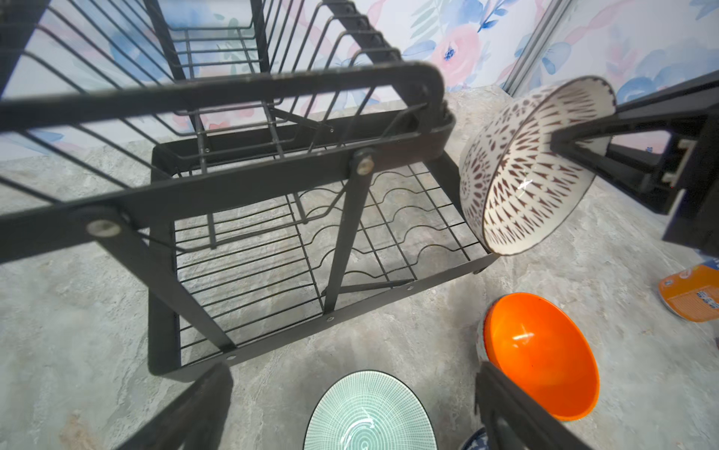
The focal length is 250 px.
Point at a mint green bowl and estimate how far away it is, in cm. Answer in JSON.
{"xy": [368, 414], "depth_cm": 25.2}
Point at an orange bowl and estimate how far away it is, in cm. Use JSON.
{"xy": [535, 342], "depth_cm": 29.4}
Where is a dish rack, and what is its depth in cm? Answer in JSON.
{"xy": [293, 231], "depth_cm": 37.0}
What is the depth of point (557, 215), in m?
0.200
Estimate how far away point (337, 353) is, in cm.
29.5
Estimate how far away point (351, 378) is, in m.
0.233
